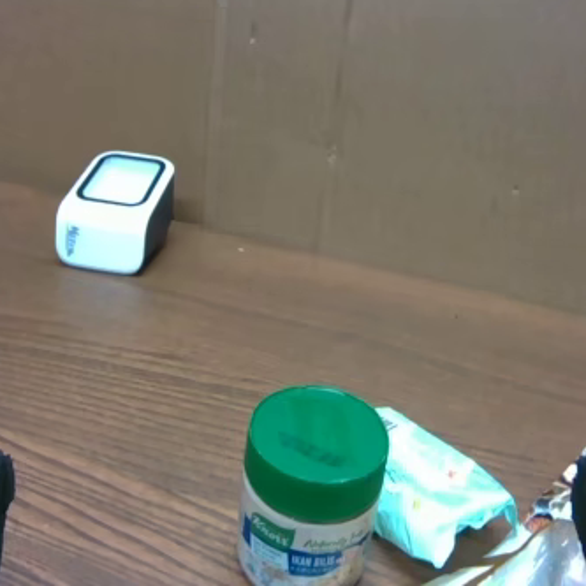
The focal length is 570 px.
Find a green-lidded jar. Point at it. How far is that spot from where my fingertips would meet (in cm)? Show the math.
Where the fingertips would meet: pixel (301, 476), depth ≈ 9.5 cm
Green-lidded jar: pixel (317, 442), depth ≈ 25.1 cm
Ahead = object depth − fingertip depth = 25.1 − 9.5 = 15.6 cm
Right of the fingertips ≈ 0.7 cm
Down from the fingertips ≈ 4.2 cm
Distance = √(ahead² + right² + down²) = √(15.6² + 0.7² + 4.2²) = 16.2 cm
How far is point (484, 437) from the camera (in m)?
0.40
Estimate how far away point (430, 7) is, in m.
0.54
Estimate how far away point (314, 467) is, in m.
0.24
